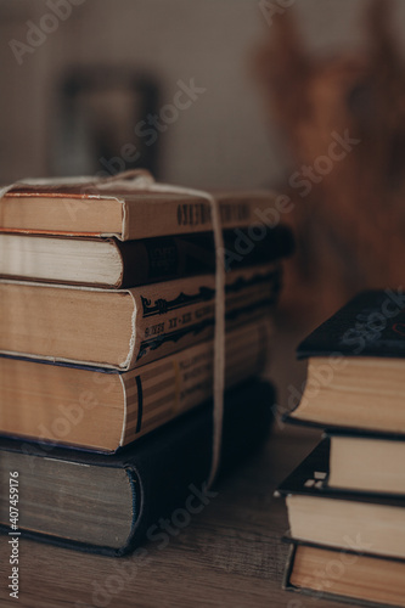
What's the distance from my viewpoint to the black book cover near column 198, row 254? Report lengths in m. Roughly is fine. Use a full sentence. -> In this image, the depth of the black book cover near column 198, row 254 is roughly 0.85 metres.
